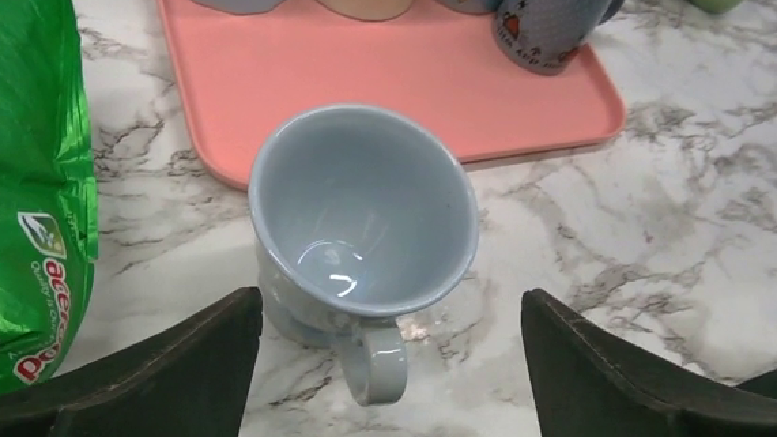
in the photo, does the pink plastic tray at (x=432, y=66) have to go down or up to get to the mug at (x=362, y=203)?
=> Down
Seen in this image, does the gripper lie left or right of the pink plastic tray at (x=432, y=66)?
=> Left
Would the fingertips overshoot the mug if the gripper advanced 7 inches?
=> Yes
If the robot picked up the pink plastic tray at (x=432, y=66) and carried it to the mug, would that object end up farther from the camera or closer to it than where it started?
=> Closer
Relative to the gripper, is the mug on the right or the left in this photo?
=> Left
